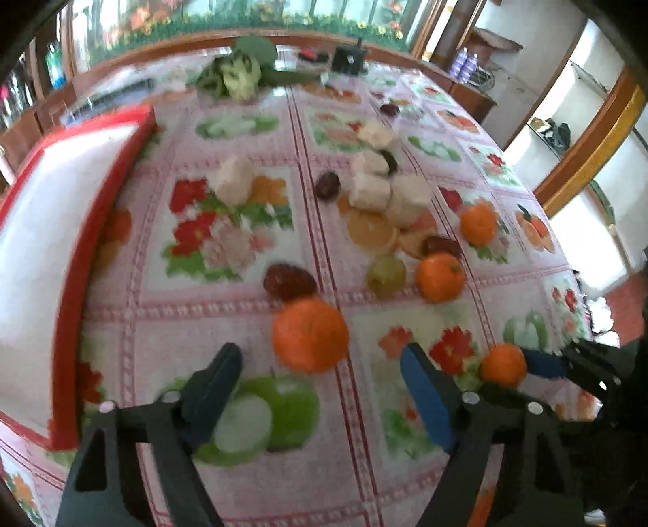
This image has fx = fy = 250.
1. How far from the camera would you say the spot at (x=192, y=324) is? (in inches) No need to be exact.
5
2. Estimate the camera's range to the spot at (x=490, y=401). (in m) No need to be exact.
0.11
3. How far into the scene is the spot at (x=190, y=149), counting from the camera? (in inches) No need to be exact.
7
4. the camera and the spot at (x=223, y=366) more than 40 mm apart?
Yes.
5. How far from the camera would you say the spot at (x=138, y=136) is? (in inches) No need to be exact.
6
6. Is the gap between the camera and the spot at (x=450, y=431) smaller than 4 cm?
No.
